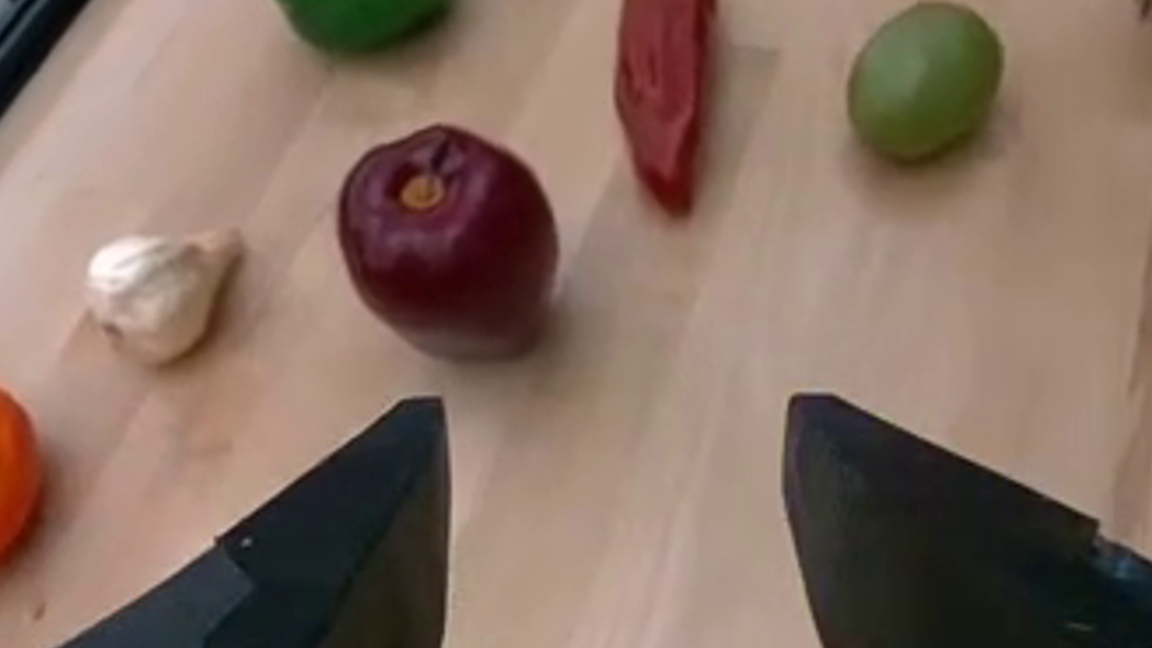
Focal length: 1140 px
**Considering only the image's vertical axis, to reach the red apple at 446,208, which way does the small green fruit at 929,64 need to move?**
down

**The red apple stays where it is. Does the red chili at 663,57 need to be moved left or right to reach it?**
left

**Compared with the small green fruit at 929,64, which side is the red chili on in the image, left or right?**
left

